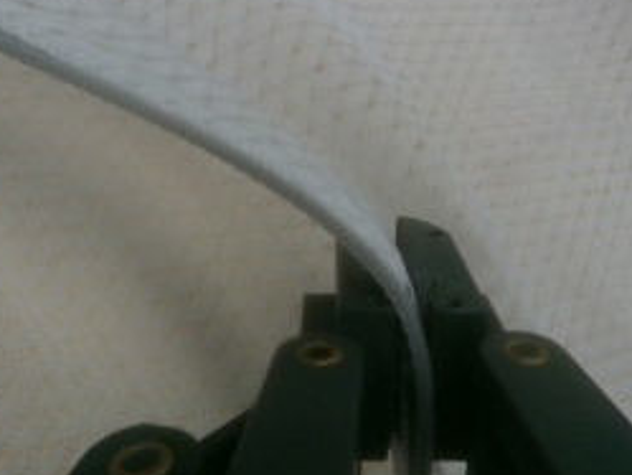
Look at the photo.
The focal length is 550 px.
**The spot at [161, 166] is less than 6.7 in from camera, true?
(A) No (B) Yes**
B

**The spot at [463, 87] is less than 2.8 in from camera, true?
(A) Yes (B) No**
B

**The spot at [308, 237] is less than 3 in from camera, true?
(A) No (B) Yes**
A

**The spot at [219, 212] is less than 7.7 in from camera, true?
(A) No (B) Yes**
B

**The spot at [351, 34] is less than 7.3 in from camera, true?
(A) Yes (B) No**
A

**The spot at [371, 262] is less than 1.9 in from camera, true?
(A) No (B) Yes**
A

